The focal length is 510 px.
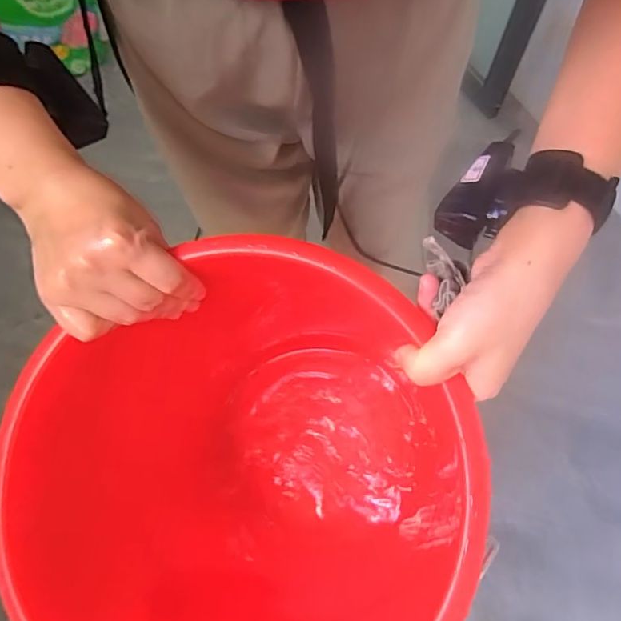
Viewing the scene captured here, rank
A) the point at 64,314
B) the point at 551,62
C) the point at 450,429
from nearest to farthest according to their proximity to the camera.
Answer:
the point at 64,314 < the point at 450,429 < the point at 551,62

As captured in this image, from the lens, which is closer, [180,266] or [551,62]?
[180,266]

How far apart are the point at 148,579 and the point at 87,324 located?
0.769ft

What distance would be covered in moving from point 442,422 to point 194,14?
0.43 m

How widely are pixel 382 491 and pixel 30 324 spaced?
0.86 m

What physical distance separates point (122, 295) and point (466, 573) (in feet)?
0.86

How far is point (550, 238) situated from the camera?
0.27 m

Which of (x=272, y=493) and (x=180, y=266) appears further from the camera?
(x=272, y=493)

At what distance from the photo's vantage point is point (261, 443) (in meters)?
0.57

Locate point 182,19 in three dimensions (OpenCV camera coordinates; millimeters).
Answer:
(-92, -216, 407)

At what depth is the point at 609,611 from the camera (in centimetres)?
87.9

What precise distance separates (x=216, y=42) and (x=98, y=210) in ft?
0.61

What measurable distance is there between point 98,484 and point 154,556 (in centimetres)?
8.4

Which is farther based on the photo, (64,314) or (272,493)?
(272,493)

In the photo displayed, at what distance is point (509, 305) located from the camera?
266 mm

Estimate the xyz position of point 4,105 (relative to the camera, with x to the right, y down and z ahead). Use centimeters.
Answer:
(-17.7, -11.9, 32.9)

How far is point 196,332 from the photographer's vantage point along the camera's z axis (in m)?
0.54

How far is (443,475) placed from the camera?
50.8 cm

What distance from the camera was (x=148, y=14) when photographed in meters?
0.41

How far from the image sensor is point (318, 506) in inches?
20.77

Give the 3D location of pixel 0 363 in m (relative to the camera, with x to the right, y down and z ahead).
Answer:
(-0.597, 0.110, 1.071)

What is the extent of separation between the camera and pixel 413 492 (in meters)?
0.51

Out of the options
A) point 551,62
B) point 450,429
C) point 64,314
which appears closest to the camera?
point 64,314
